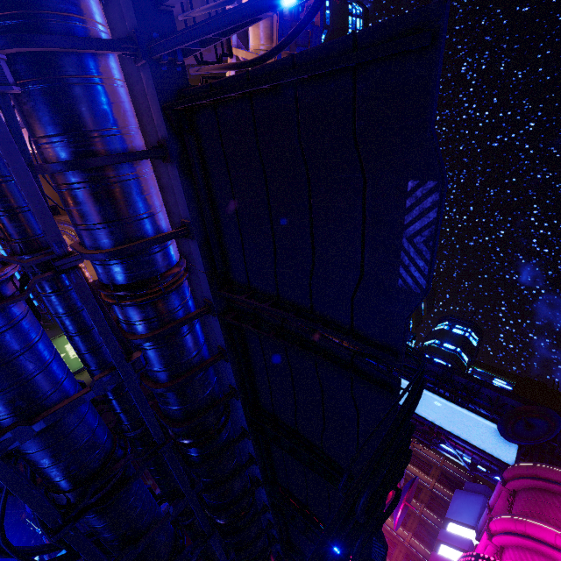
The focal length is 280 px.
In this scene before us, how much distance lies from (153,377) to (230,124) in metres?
5.97

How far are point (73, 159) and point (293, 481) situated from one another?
11.0m

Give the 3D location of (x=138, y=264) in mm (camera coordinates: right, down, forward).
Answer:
(-2801, -321, 5551)

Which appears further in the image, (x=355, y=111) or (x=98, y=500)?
(x=98, y=500)

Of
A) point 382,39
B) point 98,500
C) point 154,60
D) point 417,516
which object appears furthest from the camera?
point 417,516

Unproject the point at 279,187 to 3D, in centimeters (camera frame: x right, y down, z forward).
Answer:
(-2, -147, 443)

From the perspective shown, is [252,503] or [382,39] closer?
[382,39]

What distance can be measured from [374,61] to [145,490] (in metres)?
10.4

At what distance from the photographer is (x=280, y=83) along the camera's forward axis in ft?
11.8

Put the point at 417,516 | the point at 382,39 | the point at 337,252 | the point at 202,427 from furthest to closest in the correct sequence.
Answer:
the point at 417,516 > the point at 202,427 > the point at 337,252 > the point at 382,39

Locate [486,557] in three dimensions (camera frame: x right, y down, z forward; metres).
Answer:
(12.67, 17.03, 17.22)

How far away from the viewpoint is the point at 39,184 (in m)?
5.02

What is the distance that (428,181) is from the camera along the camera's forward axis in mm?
2861

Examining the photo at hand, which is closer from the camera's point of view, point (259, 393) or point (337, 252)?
point (337, 252)

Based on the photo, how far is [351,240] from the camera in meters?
3.88

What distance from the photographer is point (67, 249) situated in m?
4.47

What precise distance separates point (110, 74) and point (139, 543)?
10.5 metres

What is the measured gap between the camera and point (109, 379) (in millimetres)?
5512

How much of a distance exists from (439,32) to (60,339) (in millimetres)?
36368

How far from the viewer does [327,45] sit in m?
3.05

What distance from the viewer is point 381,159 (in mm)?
3127

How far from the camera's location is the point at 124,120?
480cm

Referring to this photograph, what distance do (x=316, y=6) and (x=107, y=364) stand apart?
733 centimetres
